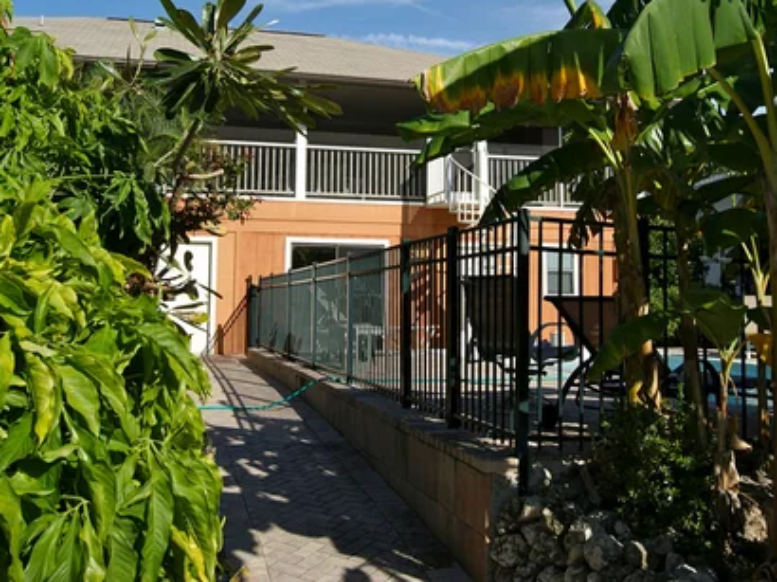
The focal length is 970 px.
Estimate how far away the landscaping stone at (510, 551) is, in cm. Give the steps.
Opposite edges: (490, 551), (527, 551)
True size ≈ 21.2 cm
Size in the image = 527 - 490 = 37 px
Distance from the camera = focal length * true size / size in the image = 970 * 21.2 / 37 = 555.8 cm
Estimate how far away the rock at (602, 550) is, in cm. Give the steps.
Opposite edges: (583, 551), (622, 551)
True size ≈ 20.6 cm
Size in the image = 622 - 583 = 39 px
Distance from the camera = focal length * true size / size in the image = 970 * 20.6 / 39 = 512.4 cm
